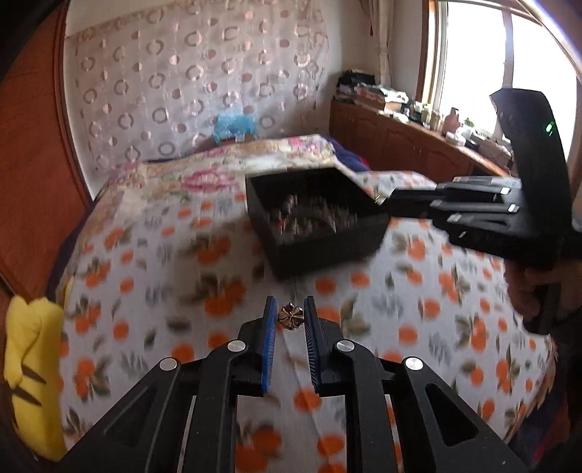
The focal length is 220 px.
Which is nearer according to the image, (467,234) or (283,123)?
(467,234)

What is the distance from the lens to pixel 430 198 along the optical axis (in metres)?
0.153

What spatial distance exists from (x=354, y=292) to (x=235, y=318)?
11.7cm

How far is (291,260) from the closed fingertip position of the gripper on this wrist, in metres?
0.072

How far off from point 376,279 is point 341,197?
0.122 metres

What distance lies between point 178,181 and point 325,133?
1.673 m

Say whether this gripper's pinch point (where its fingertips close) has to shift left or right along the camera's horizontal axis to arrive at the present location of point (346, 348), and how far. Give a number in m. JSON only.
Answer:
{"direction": "right", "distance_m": 0.019}

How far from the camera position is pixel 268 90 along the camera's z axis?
162.2cm

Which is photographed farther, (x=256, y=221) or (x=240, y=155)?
(x=240, y=155)

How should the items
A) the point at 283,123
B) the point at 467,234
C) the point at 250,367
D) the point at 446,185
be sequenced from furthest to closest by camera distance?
the point at 283,123 > the point at 446,185 > the point at 467,234 > the point at 250,367

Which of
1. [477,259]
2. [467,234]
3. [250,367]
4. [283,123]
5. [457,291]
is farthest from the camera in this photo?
[283,123]

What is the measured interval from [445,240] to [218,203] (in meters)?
0.345

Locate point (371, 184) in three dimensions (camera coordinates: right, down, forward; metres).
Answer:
(0.147, -0.114, 0.376)

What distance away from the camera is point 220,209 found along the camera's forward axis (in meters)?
0.304

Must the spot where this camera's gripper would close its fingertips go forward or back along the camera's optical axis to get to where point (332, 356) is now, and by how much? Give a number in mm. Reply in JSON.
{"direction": "back", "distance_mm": 60}

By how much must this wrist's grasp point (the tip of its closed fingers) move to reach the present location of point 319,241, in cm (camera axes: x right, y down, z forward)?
(2.6, -4.0, 6.4)

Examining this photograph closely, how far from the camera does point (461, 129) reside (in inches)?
41.47

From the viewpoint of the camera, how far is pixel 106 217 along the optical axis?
67.4cm

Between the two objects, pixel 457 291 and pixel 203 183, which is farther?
pixel 203 183

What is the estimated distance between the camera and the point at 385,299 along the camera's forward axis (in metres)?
0.208

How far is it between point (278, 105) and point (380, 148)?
98.7cm

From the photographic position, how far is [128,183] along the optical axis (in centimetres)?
91.3

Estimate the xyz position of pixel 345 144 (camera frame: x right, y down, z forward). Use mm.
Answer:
(525, -981, 1925)

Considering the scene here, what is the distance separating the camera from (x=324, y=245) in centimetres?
20.2

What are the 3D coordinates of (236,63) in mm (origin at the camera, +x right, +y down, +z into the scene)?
(-451, -1535, 1363)

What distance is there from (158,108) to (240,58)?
31.28 inches

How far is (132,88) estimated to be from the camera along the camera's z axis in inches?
43.69
